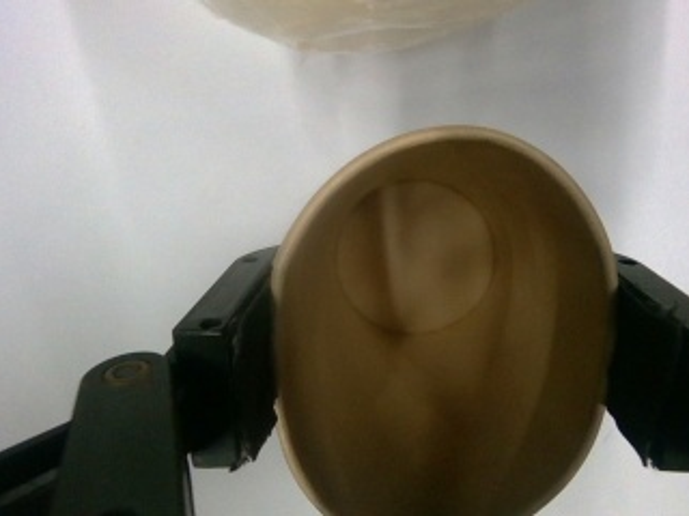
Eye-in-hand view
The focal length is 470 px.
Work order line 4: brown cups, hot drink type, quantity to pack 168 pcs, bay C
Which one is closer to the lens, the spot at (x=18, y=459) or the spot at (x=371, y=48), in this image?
Out of the spot at (x=18, y=459) and the spot at (x=371, y=48), closest to the camera is the spot at (x=18, y=459).
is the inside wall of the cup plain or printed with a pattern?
Plain, no printed pattern
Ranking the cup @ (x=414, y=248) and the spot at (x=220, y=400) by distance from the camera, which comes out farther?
Of the cup @ (x=414, y=248) and the spot at (x=220, y=400), the one with the larger depth is the cup @ (x=414, y=248).
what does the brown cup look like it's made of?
It looks like it's made of paper or thin card.
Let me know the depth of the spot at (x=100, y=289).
In camera coordinates, the spot at (x=100, y=289) has a depth of 10.2in.
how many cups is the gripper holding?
The gripper is holding one cup.
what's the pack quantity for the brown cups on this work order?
The work order calls for 168 pcs.
